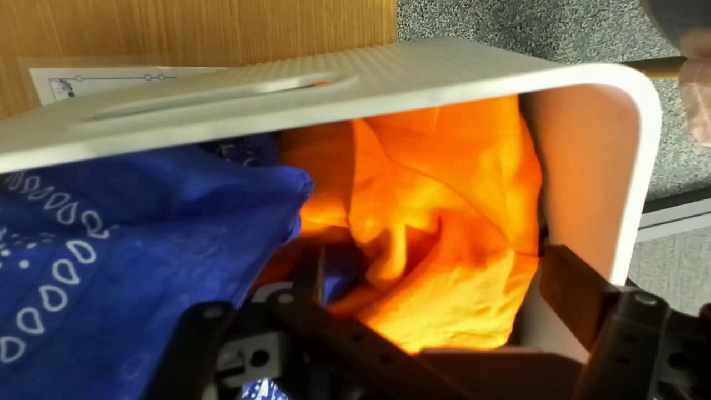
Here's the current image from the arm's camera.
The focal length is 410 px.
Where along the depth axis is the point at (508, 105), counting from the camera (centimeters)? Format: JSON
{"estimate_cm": 16.7}
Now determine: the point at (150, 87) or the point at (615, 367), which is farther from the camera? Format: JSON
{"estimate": "point at (150, 87)"}
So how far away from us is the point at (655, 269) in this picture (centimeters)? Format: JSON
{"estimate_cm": 117.1}
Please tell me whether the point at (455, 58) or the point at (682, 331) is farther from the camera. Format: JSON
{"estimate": "point at (455, 58)"}
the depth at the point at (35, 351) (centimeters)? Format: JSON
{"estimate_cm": 12.1}
